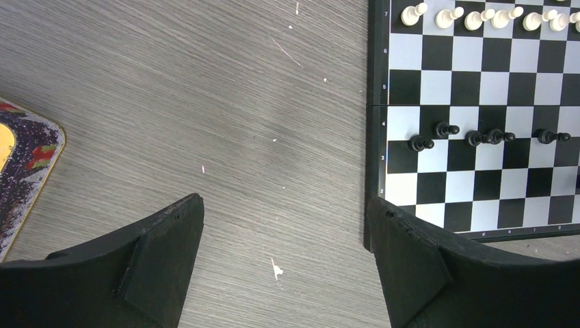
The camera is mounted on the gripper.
Question: Given the spot at pixel (154, 223) and the spot at pixel (379, 52), return the one closer to the camera.
(a) the spot at pixel (379, 52)
(b) the spot at pixel (154, 223)
Answer: b

Question: Quick one: the spot at pixel (426, 190) nearer the lens than the spot at pixel (154, 285)?
(a) No
(b) Yes
Answer: a

